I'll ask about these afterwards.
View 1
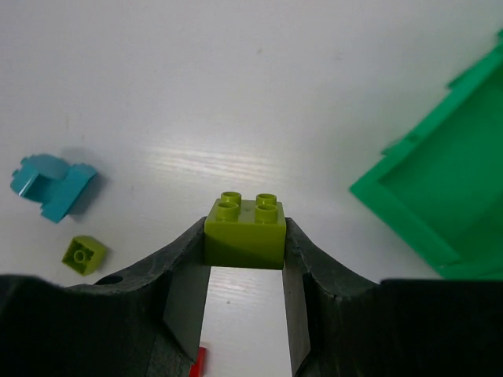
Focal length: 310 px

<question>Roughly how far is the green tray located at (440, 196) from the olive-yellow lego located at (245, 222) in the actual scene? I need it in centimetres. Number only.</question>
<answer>24.9</answer>
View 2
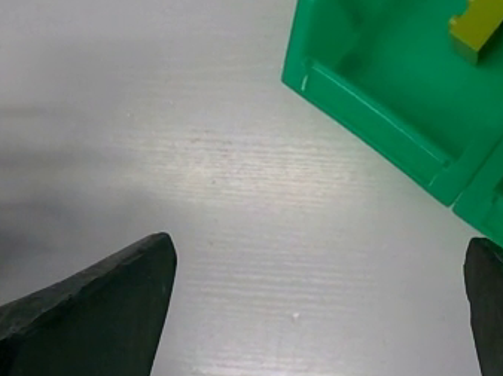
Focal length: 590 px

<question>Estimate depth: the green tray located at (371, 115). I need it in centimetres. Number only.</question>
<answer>30.3</answer>
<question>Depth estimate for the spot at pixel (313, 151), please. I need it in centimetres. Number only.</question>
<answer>35.6</answer>
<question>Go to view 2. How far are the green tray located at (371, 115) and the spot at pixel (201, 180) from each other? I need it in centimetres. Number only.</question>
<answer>12.6</answer>
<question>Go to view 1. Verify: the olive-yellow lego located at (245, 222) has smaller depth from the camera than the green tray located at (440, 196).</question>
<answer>yes</answer>
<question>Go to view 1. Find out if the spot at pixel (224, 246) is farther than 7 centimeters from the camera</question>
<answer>yes</answer>
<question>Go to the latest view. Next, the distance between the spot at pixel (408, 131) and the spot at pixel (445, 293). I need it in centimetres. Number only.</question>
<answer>9.9</answer>
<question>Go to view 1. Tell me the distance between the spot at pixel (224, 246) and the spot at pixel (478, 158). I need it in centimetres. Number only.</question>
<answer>28.3</answer>
